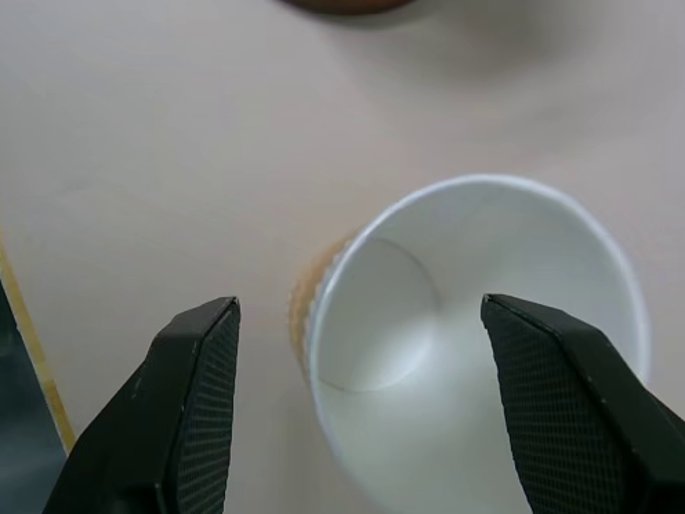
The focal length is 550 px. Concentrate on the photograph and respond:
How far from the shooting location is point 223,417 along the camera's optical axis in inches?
3.24

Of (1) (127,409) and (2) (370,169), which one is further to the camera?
(2) (370,169)

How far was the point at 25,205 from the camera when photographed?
16.9 centimetres

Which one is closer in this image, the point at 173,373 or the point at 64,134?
the point at 173,373

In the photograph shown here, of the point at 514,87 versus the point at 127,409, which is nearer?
the point at 127,409

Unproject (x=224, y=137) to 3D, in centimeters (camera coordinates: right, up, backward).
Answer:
(-4.1, 4.1, -18.7)

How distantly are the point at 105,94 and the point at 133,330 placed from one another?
0.080m

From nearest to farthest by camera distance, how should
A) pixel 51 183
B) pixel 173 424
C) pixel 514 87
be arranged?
pixel 173 424 → pixel 51 183 → pixel 514 87

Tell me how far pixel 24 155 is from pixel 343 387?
131 mm

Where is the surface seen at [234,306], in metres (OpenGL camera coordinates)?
(-0.020, -0.009, -0.098)

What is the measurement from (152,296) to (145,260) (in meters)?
0.012

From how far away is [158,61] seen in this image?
0.181 meters

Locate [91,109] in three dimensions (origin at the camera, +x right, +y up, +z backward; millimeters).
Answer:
(-83, 49, -175)

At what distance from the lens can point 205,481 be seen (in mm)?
70

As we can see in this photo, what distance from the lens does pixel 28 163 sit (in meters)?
0.169

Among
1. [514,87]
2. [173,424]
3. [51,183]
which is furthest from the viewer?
[514,87]

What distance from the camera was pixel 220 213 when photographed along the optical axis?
0.186 metres

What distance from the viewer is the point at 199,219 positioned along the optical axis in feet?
0.605

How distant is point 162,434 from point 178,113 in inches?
5.65

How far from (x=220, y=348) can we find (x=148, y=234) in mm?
108

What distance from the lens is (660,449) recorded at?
0.064 m

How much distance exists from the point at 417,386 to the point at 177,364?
132 millimetres

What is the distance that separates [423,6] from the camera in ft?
0.672
